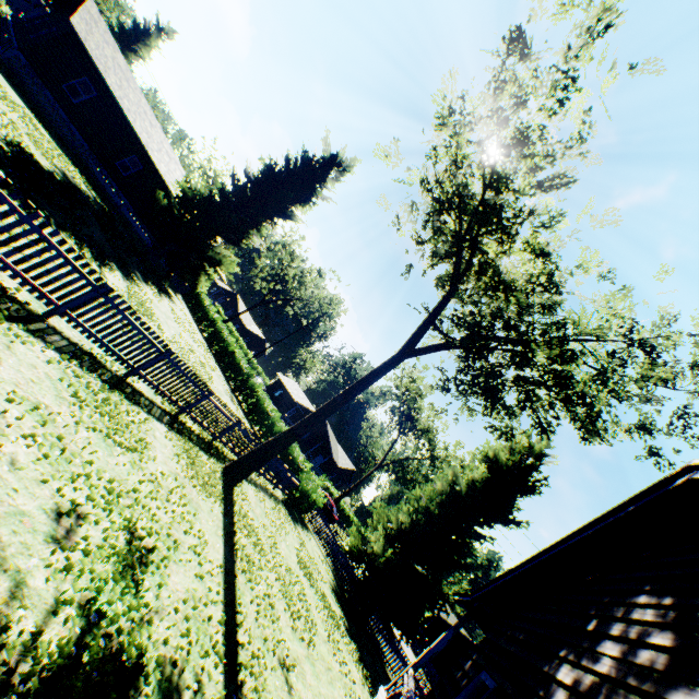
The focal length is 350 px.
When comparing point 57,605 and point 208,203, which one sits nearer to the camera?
point 57,605

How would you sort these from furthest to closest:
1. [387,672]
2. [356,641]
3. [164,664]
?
[387,672]
[356,641]
[164,664]

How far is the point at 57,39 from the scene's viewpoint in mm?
21172

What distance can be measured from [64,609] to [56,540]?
83 cm

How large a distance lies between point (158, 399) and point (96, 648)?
25.8 feet

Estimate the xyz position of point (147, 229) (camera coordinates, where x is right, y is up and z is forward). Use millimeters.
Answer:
(-17711, 10512, 30719)

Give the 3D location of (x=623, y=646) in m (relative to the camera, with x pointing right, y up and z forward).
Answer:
(2.59, -2.81, 3.31)

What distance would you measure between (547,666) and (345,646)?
13.2 metres

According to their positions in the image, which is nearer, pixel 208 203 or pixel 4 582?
pixel 4 582

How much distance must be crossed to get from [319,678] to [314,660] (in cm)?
49

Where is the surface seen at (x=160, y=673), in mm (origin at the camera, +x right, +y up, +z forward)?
(-2480, -4238, 4574)

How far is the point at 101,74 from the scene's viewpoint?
22.3 meters

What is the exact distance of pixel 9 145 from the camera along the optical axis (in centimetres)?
1190

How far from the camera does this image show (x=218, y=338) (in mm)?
32844

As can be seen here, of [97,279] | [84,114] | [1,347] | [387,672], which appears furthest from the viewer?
[84,114]

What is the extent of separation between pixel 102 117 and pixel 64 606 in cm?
3147

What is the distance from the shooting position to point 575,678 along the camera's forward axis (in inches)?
136

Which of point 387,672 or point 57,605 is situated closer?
point 57,605

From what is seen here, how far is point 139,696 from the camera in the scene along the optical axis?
4039mm

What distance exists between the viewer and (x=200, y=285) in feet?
101

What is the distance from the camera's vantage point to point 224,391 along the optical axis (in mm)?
24359

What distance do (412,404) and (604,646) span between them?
40.8 metres

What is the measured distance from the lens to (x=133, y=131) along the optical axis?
85.1ft
